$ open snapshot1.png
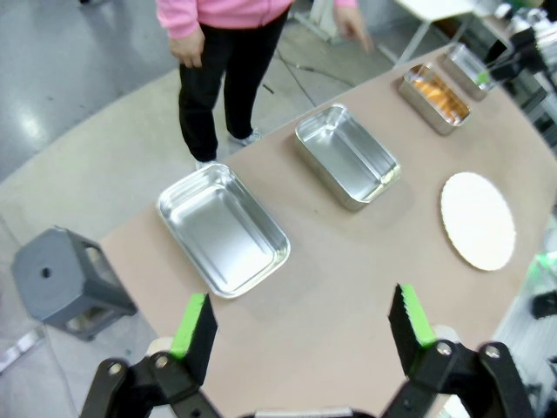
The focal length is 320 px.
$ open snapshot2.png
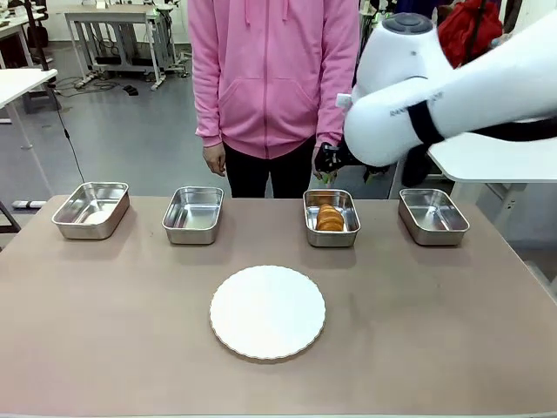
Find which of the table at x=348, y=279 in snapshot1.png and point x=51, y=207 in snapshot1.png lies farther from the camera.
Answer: point x=51, y=207 in snapshot1.png
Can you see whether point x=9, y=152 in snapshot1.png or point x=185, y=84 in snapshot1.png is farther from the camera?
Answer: point x=9, y=152 in snapshot1.png
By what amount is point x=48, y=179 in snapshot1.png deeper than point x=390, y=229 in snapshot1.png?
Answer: 2.7ft
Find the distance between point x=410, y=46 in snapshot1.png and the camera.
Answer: 4.3ft
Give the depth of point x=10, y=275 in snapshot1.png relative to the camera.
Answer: 3.7ft
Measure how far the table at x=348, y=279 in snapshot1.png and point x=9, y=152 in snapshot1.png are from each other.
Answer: 6.5ft
